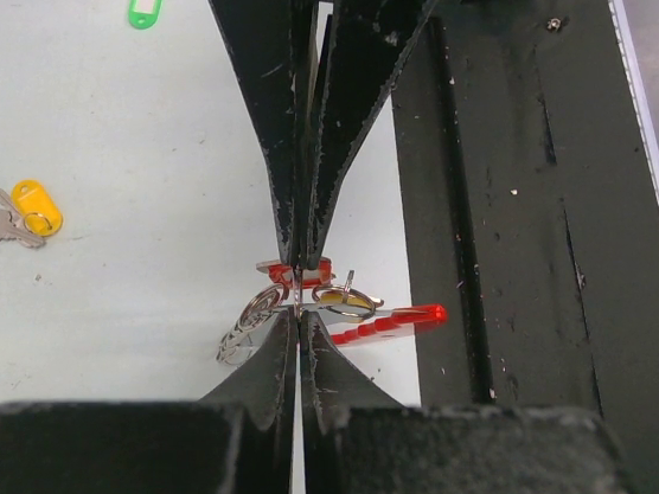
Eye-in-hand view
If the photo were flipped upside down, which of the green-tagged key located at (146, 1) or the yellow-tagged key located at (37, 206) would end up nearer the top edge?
the yellow-tagged key
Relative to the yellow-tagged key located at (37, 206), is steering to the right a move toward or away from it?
away from
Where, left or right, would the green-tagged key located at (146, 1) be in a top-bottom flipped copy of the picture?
left
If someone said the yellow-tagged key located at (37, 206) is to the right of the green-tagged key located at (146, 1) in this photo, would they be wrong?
yes
